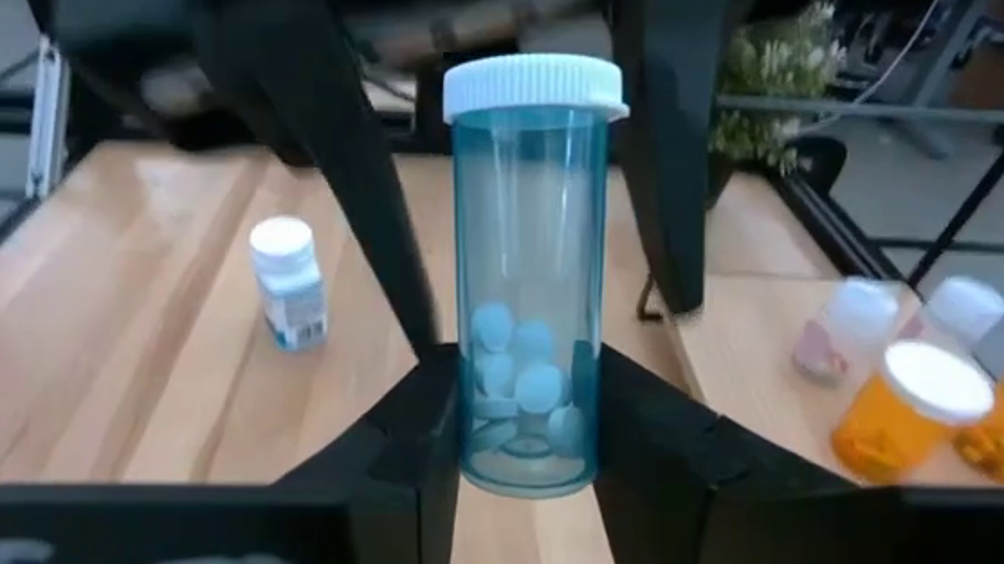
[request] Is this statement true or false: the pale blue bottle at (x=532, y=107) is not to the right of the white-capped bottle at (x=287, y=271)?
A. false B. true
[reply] A.
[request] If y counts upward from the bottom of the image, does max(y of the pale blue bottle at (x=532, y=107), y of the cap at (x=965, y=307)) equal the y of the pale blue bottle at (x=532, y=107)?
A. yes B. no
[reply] A.
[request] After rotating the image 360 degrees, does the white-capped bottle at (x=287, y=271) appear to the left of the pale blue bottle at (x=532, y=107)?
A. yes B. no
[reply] A.
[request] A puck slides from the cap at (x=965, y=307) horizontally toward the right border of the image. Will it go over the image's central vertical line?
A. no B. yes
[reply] A.
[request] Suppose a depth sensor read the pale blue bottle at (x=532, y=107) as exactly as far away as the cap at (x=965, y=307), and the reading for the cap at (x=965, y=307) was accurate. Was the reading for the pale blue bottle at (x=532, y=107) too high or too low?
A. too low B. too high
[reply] B.
